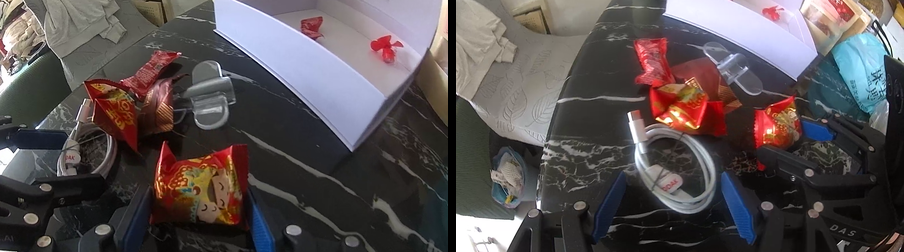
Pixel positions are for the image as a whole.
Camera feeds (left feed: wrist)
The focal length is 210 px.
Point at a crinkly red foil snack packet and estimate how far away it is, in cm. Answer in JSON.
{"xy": [202, 187], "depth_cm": 10.5}
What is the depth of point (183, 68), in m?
0.21
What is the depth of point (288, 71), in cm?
16.6
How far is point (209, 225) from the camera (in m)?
0.12
